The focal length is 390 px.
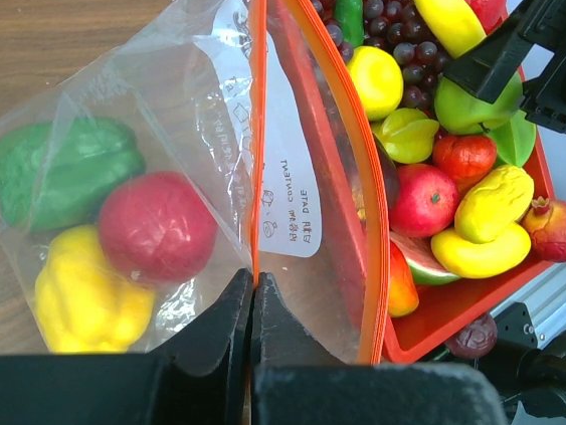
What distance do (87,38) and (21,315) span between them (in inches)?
8.86

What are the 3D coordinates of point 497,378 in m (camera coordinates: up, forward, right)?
(-0.185, 0.434, 0.238)

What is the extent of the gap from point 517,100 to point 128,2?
0.367m

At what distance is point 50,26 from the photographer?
0.306m

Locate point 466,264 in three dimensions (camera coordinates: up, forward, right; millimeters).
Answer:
(-52, 389, 182)

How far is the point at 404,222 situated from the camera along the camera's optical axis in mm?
388

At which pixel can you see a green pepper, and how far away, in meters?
[60,172], 0.260 meters

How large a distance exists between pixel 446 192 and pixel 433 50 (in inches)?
5.40

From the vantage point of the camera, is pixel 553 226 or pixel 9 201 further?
pixel 553 226

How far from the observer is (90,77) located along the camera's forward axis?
0.995ft

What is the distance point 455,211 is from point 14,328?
39.2 cm

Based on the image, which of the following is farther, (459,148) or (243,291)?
(459,148)

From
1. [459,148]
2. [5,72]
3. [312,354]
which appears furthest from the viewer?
[459,148]

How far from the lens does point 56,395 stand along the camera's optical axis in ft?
0.103

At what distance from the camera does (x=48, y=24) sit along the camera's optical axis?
1.002 feet

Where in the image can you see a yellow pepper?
(85,296)

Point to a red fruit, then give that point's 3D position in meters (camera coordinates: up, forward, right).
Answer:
(155, 227), at (-0.009, 0.237, -0.078)

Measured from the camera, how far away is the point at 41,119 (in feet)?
0.929

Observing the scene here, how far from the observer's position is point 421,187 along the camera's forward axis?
379 mm

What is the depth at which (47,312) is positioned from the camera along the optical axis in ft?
0.777
